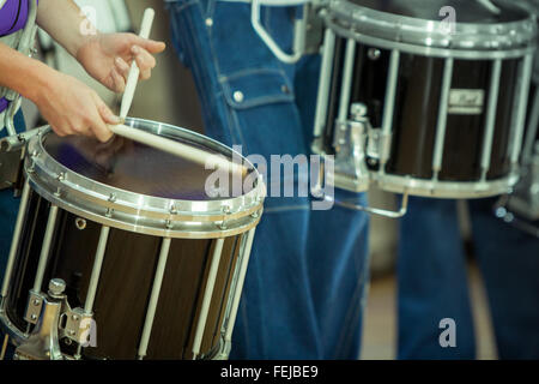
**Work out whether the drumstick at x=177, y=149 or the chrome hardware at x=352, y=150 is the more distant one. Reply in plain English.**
Of the drumstick at x=177, y=149 and the chrome hardware at x=352, y=150, the more remote from the camera is the chrome hardware.

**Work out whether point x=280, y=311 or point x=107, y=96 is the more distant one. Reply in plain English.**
Of point x=280, y=311 and point x=107, y=96, the more remote from the camera is point x=280, y=311.

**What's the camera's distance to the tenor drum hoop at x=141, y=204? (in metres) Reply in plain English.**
The z-distance from the camera to the tenor drum hoop at x=141, y=204 is 2.19 metres.

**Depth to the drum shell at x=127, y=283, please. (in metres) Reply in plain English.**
The depth of the drum shell at x=127, y=283 is 2.22 metres.

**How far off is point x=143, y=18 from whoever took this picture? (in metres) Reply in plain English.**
Point x=143, y=18 appears at a camera distance of 2.38 metres.

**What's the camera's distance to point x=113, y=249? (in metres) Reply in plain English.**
The depth of point x=113, y=249 is 2.20 metres.

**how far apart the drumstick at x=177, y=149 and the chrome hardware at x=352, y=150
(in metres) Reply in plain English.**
The straight-line distance between the drumstick at x=177, y=149 and the chrome hardware at x=352, y=150 is 0.52 metres.

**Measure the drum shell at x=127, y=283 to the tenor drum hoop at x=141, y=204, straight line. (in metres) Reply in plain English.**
The actual distance between the drum shell at x=127, y=283 and the tenor drum hoop at x=141, y=204 is close to 0.13 metres.

